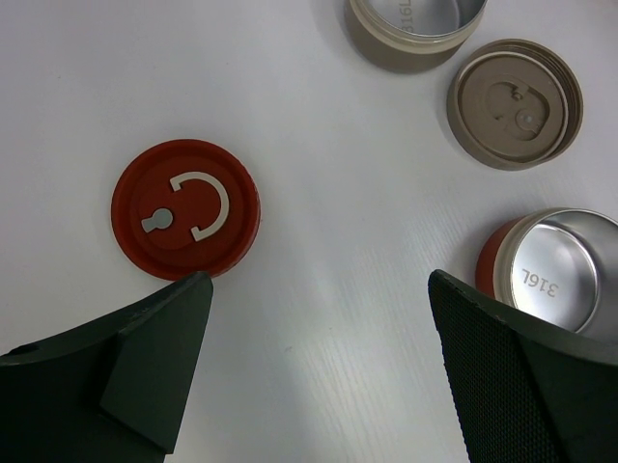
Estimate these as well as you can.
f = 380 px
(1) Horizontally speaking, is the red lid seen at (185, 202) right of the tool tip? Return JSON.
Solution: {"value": false}
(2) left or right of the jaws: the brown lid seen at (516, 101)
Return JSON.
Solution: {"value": "right"}
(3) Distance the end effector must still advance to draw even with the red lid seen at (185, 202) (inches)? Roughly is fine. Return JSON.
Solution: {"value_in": 5}
